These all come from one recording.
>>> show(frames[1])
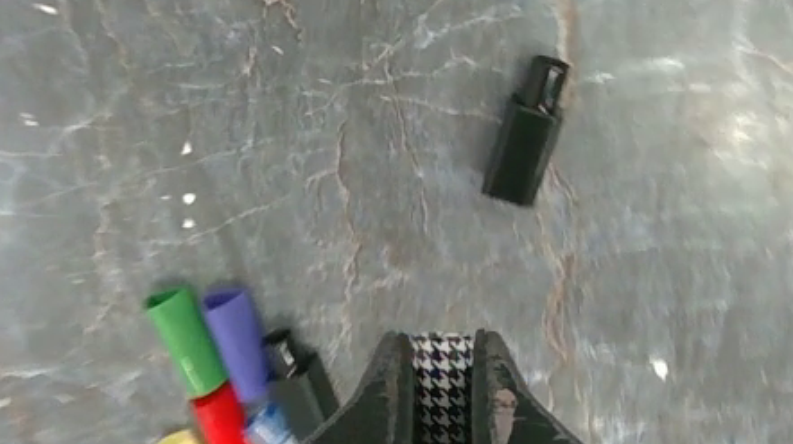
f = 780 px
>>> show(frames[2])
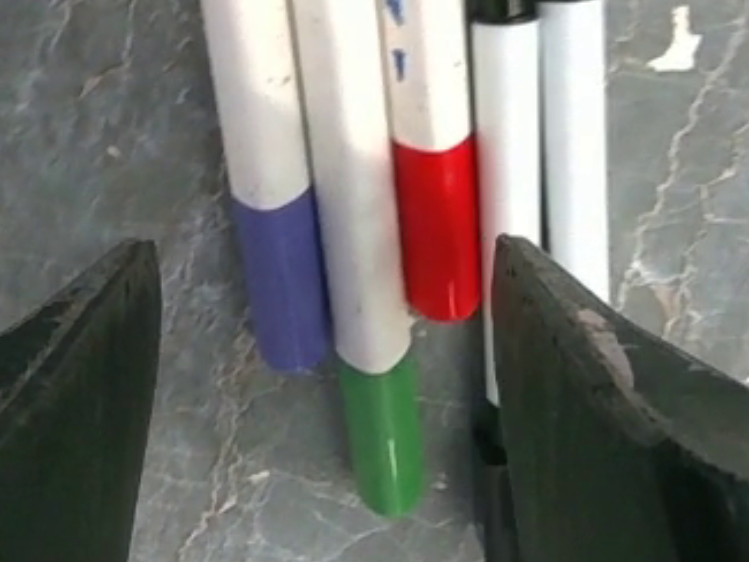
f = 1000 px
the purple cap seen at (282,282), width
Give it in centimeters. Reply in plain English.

The physical width of the purple cap seen at (282,282) comes out to 1.3 centimeters.

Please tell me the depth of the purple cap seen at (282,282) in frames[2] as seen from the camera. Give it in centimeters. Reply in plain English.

Measured from the camera, the purple cap seen at (282,282) in frames[2] is 15.9 centimeters away.

